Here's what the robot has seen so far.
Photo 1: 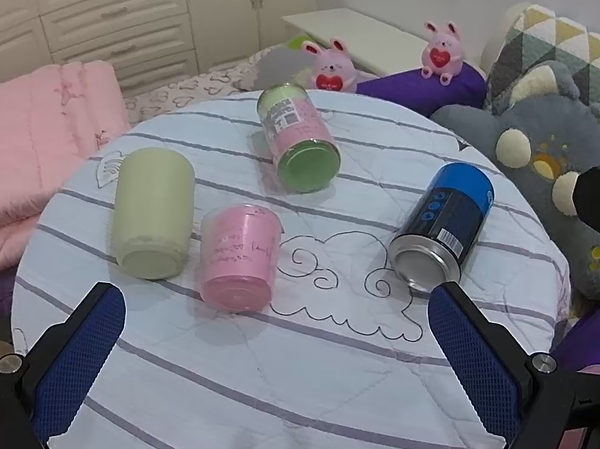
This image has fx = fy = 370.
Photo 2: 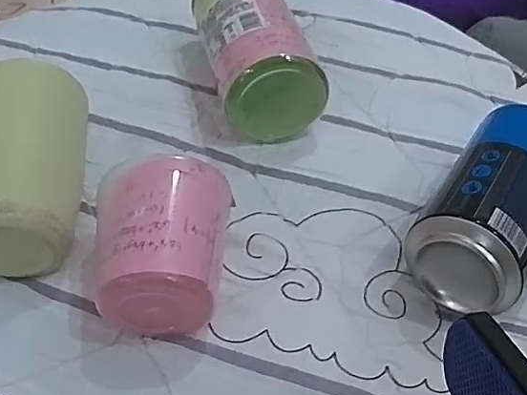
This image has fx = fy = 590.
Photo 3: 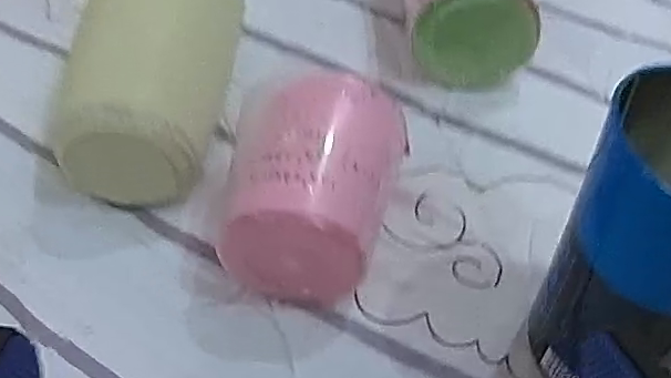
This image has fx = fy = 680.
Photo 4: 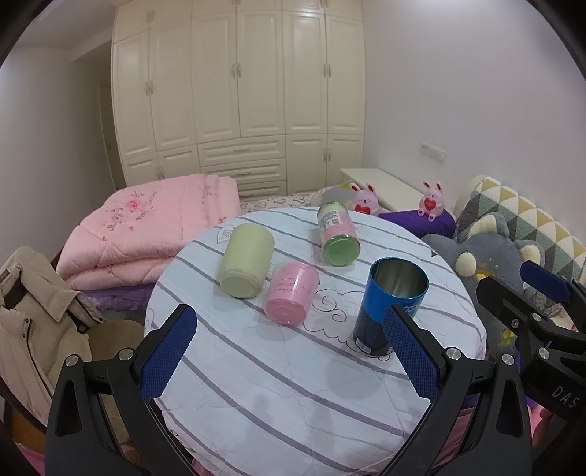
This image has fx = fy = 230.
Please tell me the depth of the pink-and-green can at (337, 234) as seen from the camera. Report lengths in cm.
36.4 cm
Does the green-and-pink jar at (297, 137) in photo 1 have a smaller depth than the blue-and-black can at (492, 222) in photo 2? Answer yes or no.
no
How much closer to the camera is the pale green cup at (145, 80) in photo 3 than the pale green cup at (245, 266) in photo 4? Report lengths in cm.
4.8 cm
